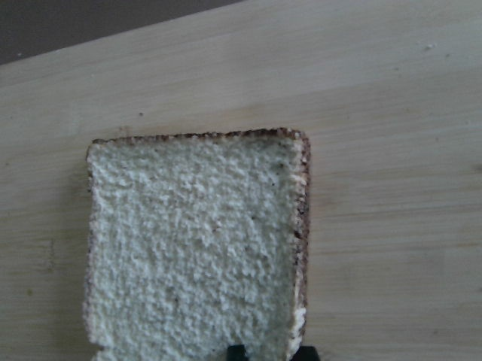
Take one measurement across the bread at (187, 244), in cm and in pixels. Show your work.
True size ≈ 10.6 cm
Endpoints: (89, 244), (306, 244)
Size in pixels = 306 - 89 = 217 px
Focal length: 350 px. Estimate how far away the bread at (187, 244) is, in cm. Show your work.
Distance from the camera = focal length × true size / size in pixels = 350 × 10.6 / 217 = 17.1 cm
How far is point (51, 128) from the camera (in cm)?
20.2
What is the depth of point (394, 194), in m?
0.148
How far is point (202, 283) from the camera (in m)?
0.156
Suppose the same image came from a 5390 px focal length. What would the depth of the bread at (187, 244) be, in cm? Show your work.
Distance from the camera = focal length × true size / size in pixels = 5390 × 10.6 / 217 = 263.3 cm
